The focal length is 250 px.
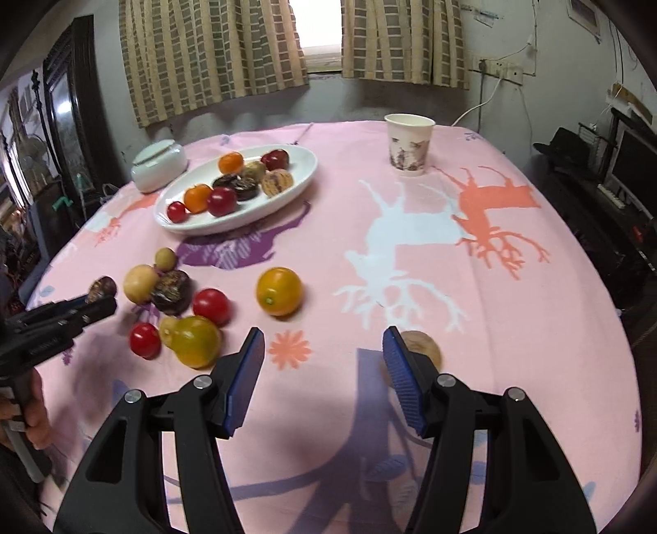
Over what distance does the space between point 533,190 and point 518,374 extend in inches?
12.15

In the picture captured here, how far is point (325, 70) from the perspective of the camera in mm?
786

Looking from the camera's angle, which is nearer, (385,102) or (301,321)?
(301,321)

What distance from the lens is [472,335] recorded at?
164 millimetres

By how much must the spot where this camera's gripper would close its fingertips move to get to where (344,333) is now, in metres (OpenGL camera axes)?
(0.013, -0.012, -0.056)

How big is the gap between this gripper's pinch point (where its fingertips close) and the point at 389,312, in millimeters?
79

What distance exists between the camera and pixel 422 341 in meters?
0.14

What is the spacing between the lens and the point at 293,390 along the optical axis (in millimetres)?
157

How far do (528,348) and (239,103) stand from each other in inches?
48.88

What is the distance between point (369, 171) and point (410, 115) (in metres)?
0.12

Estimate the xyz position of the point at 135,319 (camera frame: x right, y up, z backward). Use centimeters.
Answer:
(-20.1, -5.4, -20.8)

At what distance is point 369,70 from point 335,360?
0.95 m

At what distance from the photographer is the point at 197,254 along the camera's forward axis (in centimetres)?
26.5

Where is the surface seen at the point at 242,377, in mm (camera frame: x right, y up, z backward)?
(-31, -41, -85)

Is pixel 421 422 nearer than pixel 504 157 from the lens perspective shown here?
Yes

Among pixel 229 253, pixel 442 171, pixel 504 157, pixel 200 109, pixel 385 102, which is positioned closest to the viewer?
pixel 229 253

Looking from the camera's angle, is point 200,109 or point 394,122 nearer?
point 394,122

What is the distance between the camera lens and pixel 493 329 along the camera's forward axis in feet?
0.53

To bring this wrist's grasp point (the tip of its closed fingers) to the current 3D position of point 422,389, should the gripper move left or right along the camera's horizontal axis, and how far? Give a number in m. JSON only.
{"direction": "right", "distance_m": 0.032}

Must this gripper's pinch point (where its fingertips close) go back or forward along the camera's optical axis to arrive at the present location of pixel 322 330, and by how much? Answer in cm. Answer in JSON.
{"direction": "forward", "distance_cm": 5.9}

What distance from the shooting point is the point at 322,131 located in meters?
0.51

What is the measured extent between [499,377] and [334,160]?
383mm

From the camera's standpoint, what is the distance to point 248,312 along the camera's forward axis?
0.20 metres

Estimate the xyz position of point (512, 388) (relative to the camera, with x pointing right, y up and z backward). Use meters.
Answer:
(0.065, -0.042, -0.063)

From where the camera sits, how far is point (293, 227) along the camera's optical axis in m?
0.28

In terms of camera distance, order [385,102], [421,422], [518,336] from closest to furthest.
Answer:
1. [421,422]
2. [518,336]
3. [385,102]

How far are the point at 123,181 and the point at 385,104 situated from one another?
64.74 inches
